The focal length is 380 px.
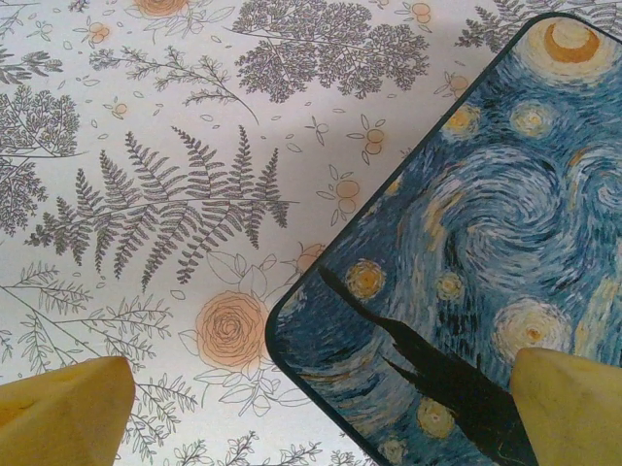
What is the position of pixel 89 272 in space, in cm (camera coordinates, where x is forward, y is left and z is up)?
(21.6, 12.9, -2.2)

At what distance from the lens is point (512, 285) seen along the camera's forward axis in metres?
0.123

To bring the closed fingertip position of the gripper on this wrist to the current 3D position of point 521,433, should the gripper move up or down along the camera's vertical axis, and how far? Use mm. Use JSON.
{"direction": "down", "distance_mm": 26}

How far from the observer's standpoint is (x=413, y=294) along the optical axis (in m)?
0.126

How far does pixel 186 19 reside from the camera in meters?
0.259

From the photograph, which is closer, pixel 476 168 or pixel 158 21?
pixel 476 168

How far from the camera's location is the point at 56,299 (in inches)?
8.42

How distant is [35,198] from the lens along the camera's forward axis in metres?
0.232

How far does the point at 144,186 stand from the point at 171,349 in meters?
0.098

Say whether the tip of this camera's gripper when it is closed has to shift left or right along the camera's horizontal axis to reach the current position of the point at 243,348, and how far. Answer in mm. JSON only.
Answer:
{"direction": "left", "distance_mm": 39}

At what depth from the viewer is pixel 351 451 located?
0.181m

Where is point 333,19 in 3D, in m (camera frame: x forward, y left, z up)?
(0.248, -0.013, 0.141)

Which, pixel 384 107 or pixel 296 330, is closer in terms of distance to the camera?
pixel 296 330

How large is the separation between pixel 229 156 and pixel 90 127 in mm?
97

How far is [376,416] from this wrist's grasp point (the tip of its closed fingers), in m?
0.039

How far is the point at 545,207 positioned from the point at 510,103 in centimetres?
4.1

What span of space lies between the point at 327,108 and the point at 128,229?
0.455 feet

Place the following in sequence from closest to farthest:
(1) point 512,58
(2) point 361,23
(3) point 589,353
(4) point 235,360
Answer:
(3) point 589,353 → (1) point 512,58 → (4) point 235,360 → (2) point 361,23

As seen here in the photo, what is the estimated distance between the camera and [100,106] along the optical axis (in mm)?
246

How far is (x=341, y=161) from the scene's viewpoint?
0.725 feet

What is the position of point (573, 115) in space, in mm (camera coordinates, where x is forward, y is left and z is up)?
(136, -94, 43)

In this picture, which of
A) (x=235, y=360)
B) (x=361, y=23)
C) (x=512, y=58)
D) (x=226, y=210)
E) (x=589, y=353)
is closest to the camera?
(x=589, y=353)

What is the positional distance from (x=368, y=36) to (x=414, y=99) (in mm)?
55

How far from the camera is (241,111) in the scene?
0.774ft

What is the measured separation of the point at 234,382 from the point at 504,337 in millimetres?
133

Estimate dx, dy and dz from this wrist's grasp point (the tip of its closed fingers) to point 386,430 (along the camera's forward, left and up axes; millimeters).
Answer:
(24, -21, -27)
